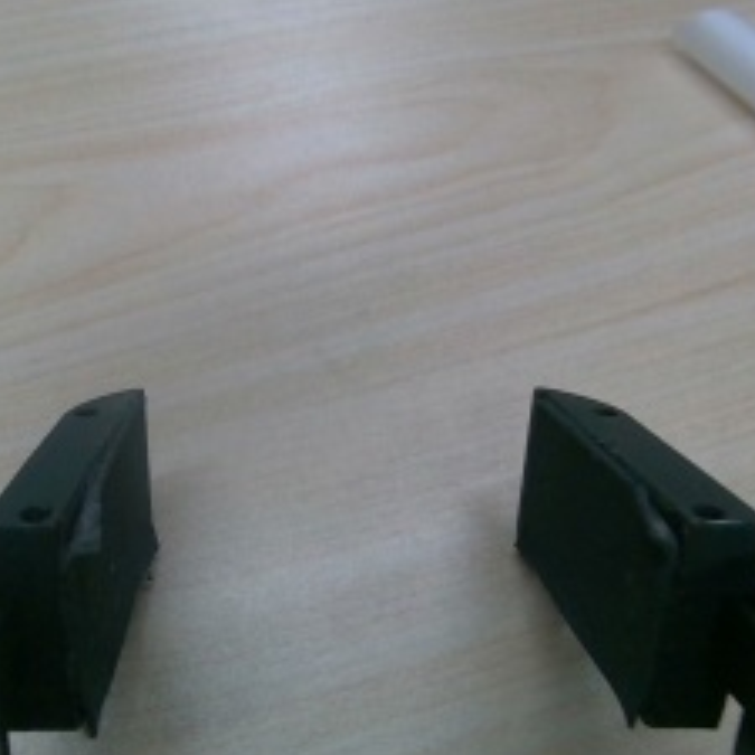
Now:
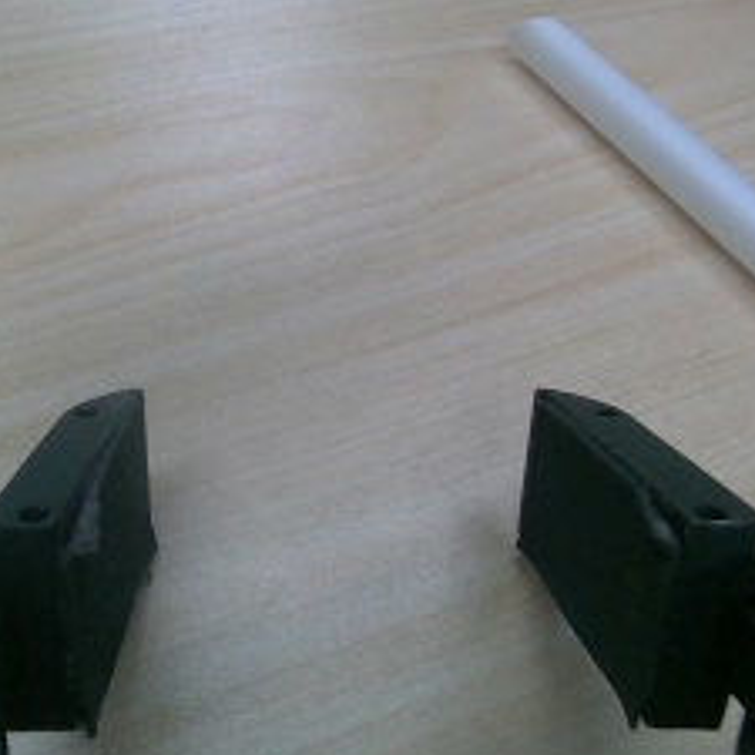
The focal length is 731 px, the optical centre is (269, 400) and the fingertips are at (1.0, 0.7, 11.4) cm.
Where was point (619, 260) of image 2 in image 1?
out of view
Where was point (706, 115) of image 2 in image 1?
out of view
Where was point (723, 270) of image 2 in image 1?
out of view
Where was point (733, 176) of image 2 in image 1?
out of view
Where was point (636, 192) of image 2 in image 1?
out of view
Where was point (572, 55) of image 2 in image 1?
[745, 47]
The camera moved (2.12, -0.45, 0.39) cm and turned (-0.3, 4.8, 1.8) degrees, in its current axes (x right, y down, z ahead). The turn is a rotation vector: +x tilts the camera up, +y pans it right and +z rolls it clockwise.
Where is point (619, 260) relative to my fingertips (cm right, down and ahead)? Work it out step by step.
In image 1: out of view, so can't triangulate
Depth by eye ≈ 14.6 cm
Right of the camera = (x − centre x) × depth / focal length = (619 − 269) × 14.6 / 731 = 7.0 cm
Down from the camera = (y − centre y) × depth / focal length = (260 − 400) × 14.6 / 731 = -2.8 cm
From the fingertips = (right, down, depth) − fingertips = (7.0, -2.8, 14.6) − (1.0, 0.7, 11.4) = (6.0, -3.5, 3.2) cm
Between the fingers? no
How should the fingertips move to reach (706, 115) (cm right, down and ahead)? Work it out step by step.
In image 1: out of view, so can't triangulate
Depth by eye ≈ 17.2 cm
Right of the camera ≈ 10.4 cm
Down from the camera ≈ -6.8 cm
From the fingertips = (right, down, depth) − fingertips = (10.4, -6.8, 17.2) − (1.0, 0.7, 11.4) = (9.4, -7.5, 5.8) cm
Between the fingers? no
